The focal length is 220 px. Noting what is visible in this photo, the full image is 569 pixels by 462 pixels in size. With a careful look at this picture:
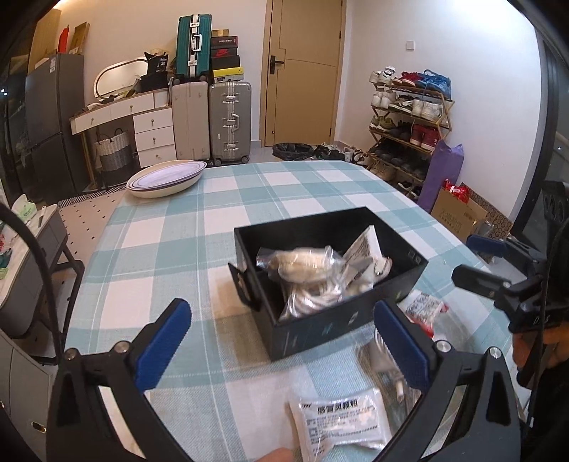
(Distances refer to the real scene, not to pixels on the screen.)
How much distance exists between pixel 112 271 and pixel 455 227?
1.45m

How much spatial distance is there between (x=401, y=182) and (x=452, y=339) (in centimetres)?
173.0

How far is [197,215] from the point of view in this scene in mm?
366

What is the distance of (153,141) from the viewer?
1444mm

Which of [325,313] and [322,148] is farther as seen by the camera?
[322,148]

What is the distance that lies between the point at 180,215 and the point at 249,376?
301 mm

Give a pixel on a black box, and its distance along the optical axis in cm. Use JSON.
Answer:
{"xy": [341, 320], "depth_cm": 17.5}

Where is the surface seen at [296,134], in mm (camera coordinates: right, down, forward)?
(150, -1177, 2321)

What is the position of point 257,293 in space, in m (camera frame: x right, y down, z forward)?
(-0.020, 0.044, 0.165)

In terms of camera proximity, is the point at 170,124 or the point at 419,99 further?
the point at 170,124

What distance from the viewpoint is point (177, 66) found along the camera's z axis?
1165 mm

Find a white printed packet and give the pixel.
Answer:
(341, 423)

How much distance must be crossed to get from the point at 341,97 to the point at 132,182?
2.51 metres

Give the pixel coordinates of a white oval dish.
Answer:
[164, 178]

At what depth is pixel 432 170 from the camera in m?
1.11

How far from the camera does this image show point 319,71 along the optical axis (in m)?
1.90

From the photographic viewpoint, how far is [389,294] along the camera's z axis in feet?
0.63

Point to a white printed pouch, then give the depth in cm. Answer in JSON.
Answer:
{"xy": [363, 249], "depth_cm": 21.8}

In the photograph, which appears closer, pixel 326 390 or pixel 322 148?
pixel 326 390

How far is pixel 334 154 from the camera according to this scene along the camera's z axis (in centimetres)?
188.1

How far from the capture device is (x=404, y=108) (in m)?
1.16
